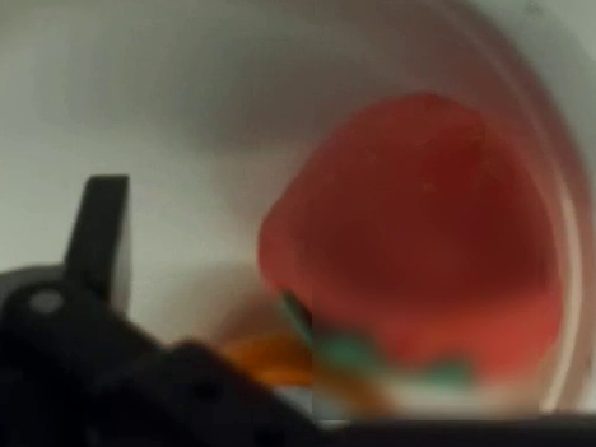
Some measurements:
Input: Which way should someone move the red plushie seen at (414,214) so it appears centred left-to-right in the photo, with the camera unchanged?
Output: Left.
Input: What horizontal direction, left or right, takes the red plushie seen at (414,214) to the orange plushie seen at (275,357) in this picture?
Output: Left.
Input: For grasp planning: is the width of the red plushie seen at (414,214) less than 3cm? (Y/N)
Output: N.
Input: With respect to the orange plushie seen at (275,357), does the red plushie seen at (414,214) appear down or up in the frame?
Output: Up.
